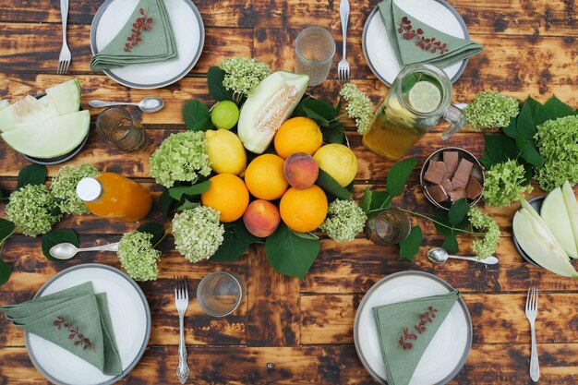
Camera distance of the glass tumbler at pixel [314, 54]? Close to 40.8 inches.
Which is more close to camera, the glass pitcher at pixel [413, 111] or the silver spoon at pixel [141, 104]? Going with the glass pitcher.
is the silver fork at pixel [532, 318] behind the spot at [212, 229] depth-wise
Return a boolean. true
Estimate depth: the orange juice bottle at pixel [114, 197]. The orange juice bottle at pixel [114, 197] sits about 35.2 inches away.
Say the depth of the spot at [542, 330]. Its depth is about 40.5 inches.
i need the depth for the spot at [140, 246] Close to 35.3 inches.
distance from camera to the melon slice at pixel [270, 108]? Close to 36.2 inches.
